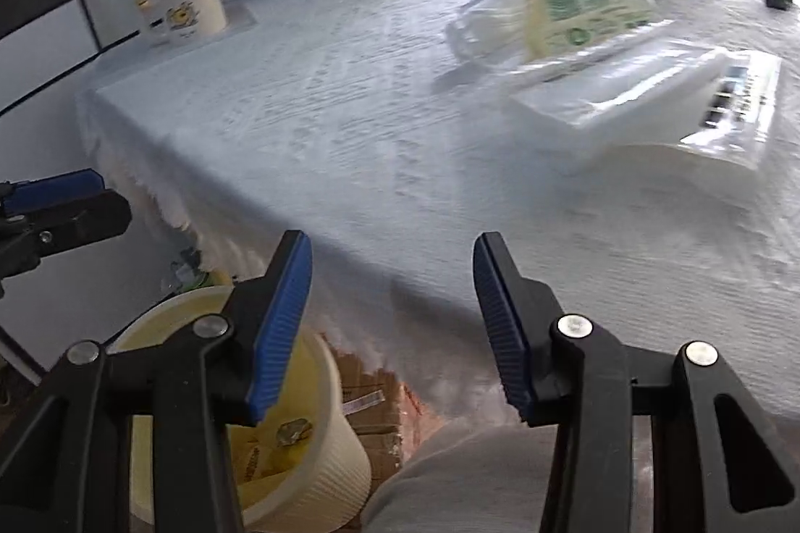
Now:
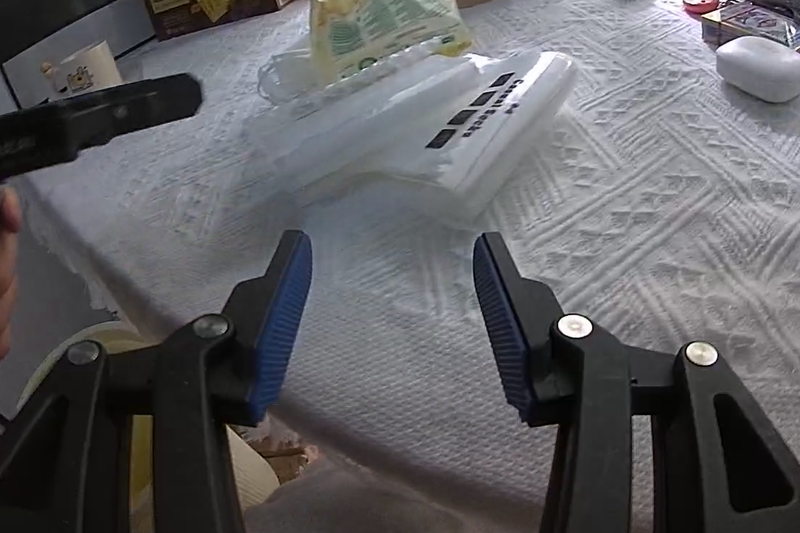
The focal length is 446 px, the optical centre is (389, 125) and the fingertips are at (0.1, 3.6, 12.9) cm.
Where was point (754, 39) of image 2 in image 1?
out of view
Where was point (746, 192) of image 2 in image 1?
out of view
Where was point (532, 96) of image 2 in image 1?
[771, 92]
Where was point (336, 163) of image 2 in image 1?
[616, 133]
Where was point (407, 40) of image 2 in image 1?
[610, 16]
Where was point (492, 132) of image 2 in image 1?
[757, 120]
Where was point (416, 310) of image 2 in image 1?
[733, 279]
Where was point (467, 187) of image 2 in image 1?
[759, 168]
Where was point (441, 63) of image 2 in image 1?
[672, 46]
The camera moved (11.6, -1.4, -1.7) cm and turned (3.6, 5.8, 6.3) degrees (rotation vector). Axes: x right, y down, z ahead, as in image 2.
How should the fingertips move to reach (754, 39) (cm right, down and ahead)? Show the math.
Match in image 1: out of view, so can't triangulate
Depth: about 20.2 cm
Right of the camera: about 22.5 cm
Down from the camera: about -5.3 cm
From the fingertips = (right, down, depth) - fingertips = (22.5, -5.3, 20.2) - (0.1, 3.6, 12.9) = (22.4, -8.9, 7.3) cm
Between the fingers? no
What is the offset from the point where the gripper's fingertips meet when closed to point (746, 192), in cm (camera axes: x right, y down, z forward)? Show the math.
Match in image 1: out of view, so can't triangulate
Depth: about 14.1 cm
Right of the camera: about 15.0 cm
Down from the camera: about 2.8 cm
From the fingertips = (right, down, depth) - fingertips = (15.0, 2.8, 14.1) - (0.1, 3.6, 12.9) = (14.9, -0.8, 1.2) cm
Between the fingers? no
